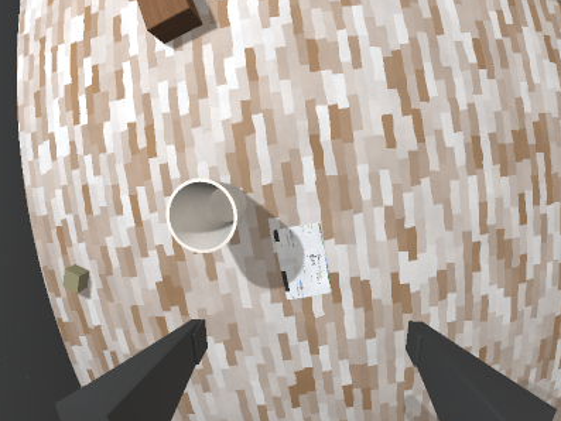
How much further from the lens than the block located at (x=168, y=9) is the cube located at (x=75, y=279)? Use a full sentence. -> Along the depth axis, the cube located at (x=75, y=279) lies beyond the block located at (x=168, y=9) by 78 mm.
Distance of the cup located at (x=205, y=214) from the lens? Use a full sentence. -> The distance from the camera to the cup located at (x=205, y=214) is 388 mm.
what is distance of the spot at pixel (x=397, y=98) to the camera
Use a full sentence. -> Seen from the camera, the spot at pixel (x=397, y=98) lies at a depth of 375 mm.
Give the depth of the card located at (x=303, y=260) relative to the camera. Use a full sentence. -> The card located at (x=303, y=260) is at a depth of 406 mm.
In the actual world, the card located at (x=303, y=260) is how far from the spot at pixel (x=92, y=279)? Use a full sentence. -> The distance separating the card located at (x=303, y=260) and the spot at pixel (x=92, y=279) is roughly 288 mm.
If I'm looking through this camera, how far away is the spot at pixel (x=279, y=259)? Use a full sentence. -> The depth of the spot at pixel (x=279, y=259) is 409 mm.
Which object, the spot at pixel (x=491, y=190) or the spot at pixel (x=92, y=279), has more distance to the camera? Use a full sentence. -> When the spot at pixel (x=491, y=190) and the spot at pixel (x=92, y=279) are compared by camera distance, the farther is the spot at pixel (x=92, y=279).
